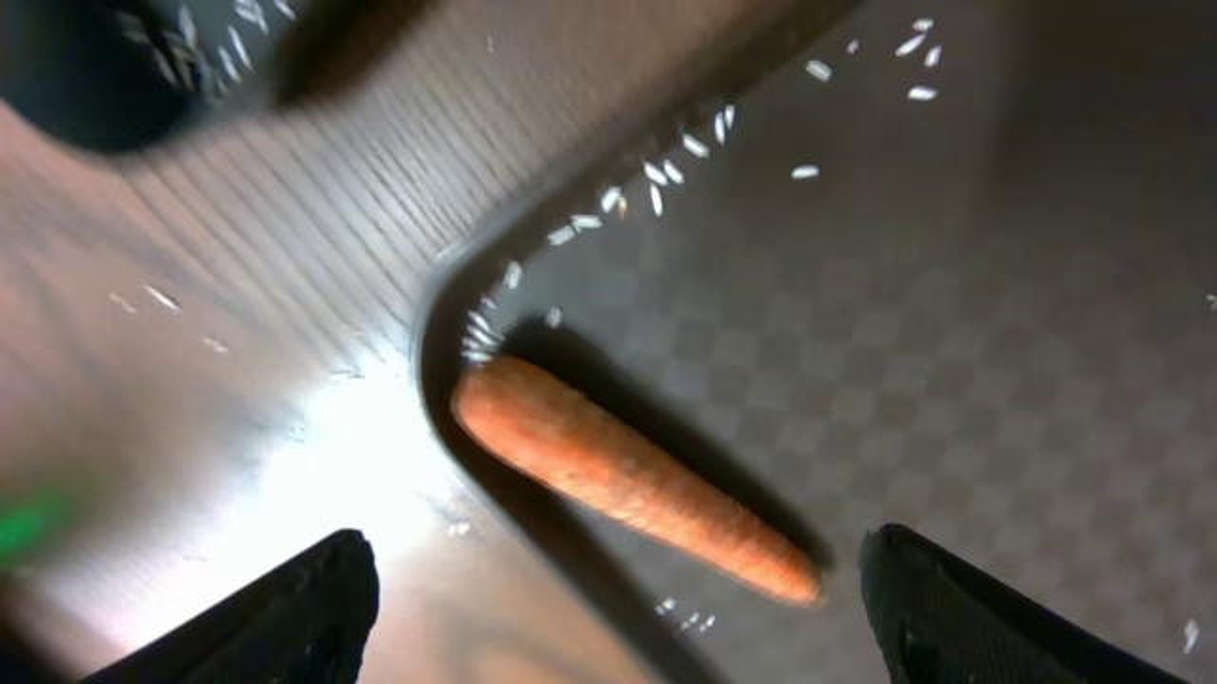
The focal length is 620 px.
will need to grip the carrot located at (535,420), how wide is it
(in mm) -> Roughly 24 mm
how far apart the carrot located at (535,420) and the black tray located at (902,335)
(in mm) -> Roughly 106 mm
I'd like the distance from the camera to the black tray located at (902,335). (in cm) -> Roughly 17.4 cm
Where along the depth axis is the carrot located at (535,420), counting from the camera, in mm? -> Roughly 170 mm
